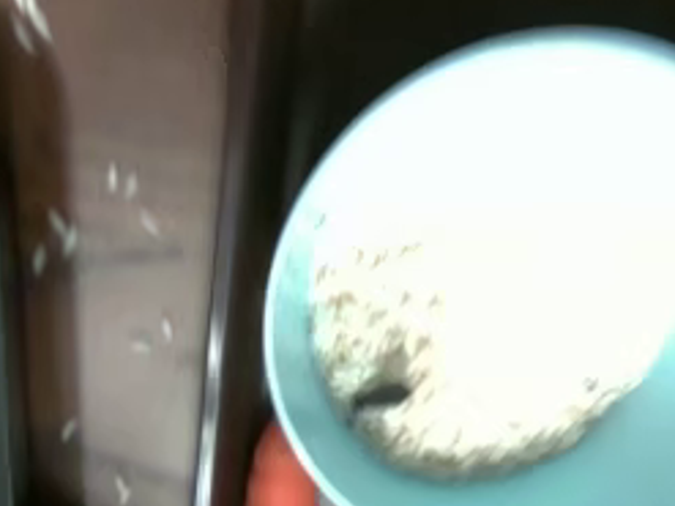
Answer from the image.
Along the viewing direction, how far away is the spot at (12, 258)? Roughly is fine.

approx. 23 centimeters

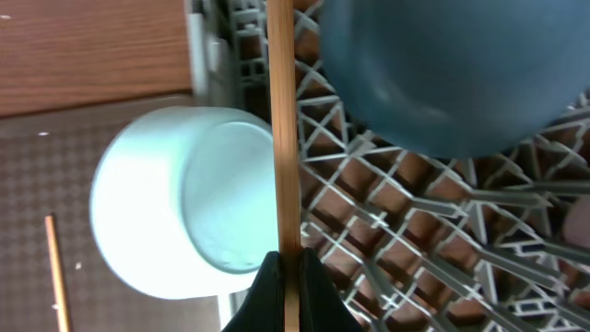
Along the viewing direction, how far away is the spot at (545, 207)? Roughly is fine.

approx. 26 centimeters

